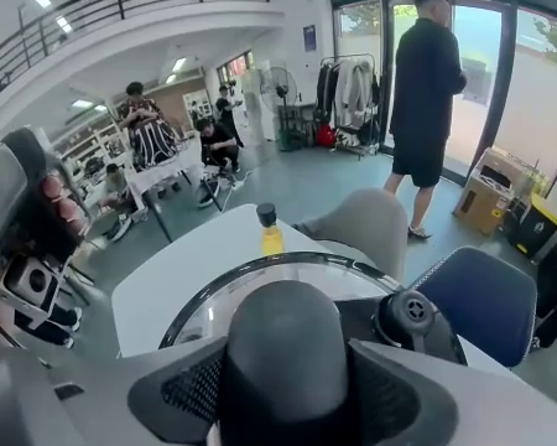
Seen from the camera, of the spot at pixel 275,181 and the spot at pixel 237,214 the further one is the spot at pixel 275,181.
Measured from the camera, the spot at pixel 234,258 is 0.7 m away.
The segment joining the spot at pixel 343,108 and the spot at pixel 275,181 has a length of 2.0 m.
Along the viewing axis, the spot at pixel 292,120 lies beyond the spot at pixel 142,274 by 4.1 m.
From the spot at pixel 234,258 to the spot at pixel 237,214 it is 0.3 m.
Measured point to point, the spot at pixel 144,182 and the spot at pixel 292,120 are 4.1 m apart.
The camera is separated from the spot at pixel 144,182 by 1.9 m.
